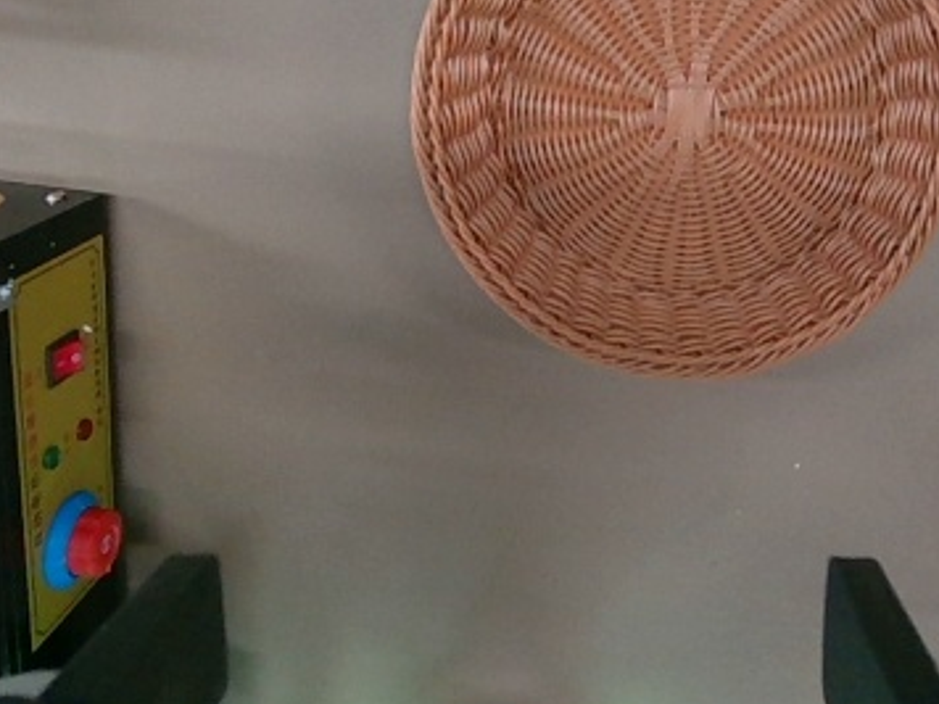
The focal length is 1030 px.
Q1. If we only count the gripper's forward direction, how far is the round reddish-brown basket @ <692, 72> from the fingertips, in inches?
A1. Estimated 16.9 inches.

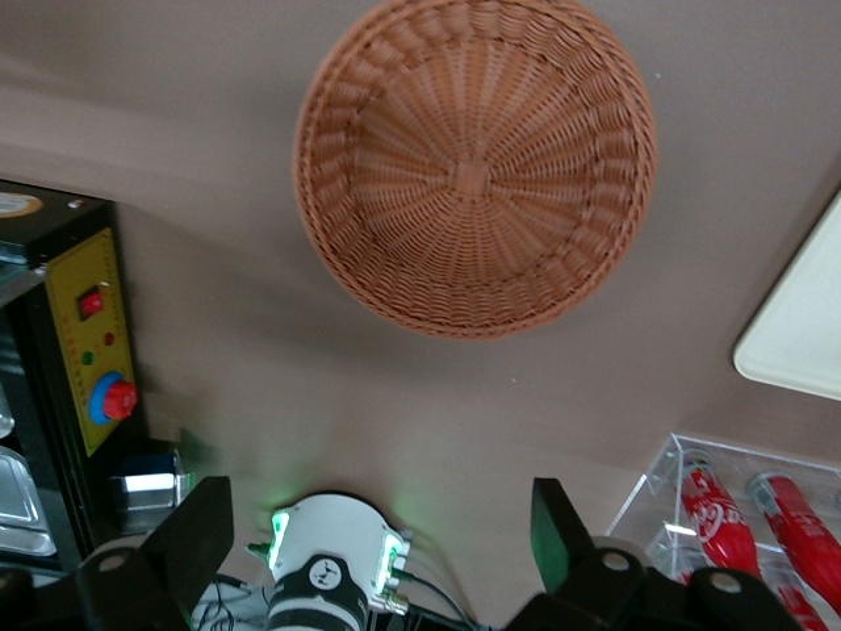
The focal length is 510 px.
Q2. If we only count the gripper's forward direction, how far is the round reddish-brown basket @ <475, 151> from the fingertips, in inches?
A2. Estimated 12.3 inches.

